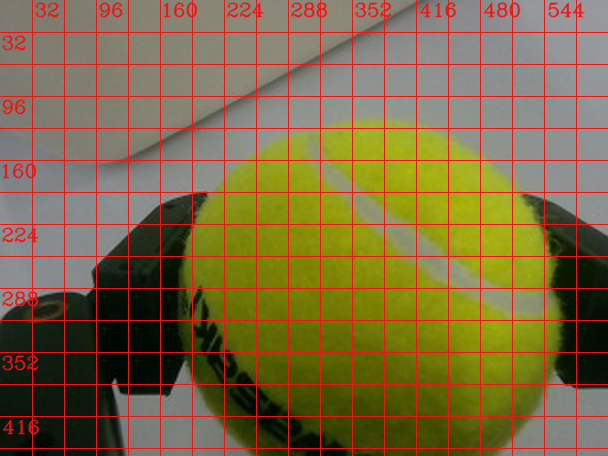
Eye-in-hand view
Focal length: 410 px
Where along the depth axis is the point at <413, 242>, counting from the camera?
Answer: 59 millimeters.
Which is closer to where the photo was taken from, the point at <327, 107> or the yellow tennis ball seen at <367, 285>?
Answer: The yellow tennis ball seen at <367, 285>.
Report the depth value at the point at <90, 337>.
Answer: 65 millimeters.
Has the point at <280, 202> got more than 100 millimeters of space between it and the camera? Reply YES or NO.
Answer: NO.
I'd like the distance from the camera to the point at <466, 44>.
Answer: 195 millimeters.
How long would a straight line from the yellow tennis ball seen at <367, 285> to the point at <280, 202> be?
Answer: 19 millimeters.
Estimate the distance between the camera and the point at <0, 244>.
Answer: 197 millimeters.
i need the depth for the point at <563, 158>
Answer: 174 millimeters.
